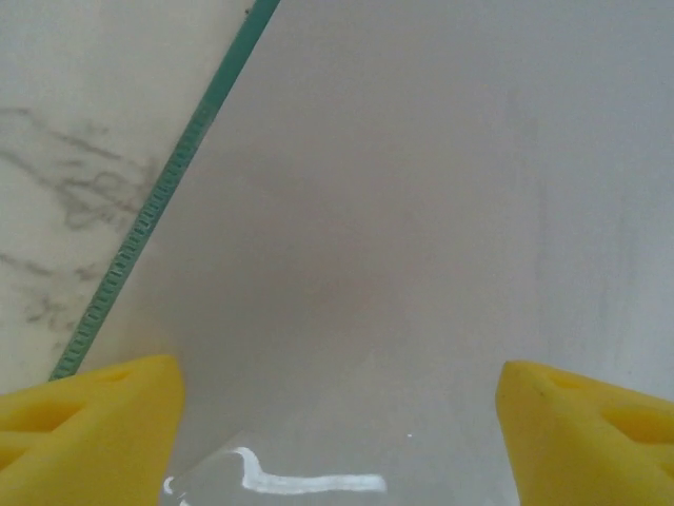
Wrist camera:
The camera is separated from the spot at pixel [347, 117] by 0.100m.
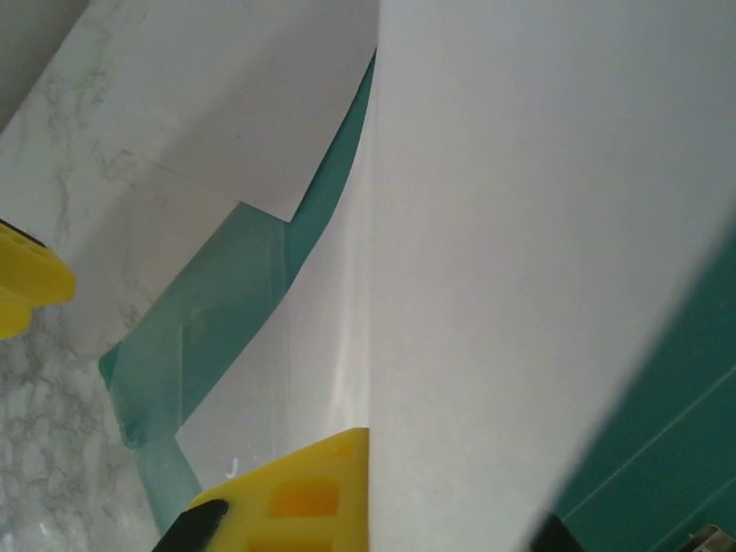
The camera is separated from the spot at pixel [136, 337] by 0.293m.
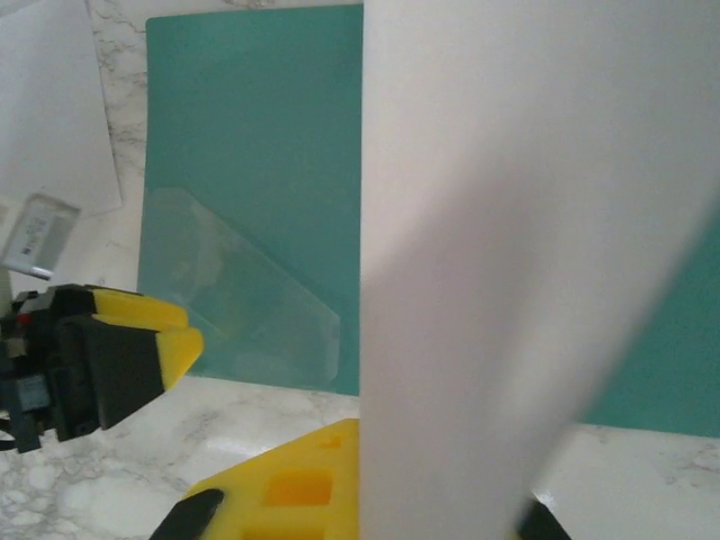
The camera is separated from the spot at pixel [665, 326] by 0.300m.
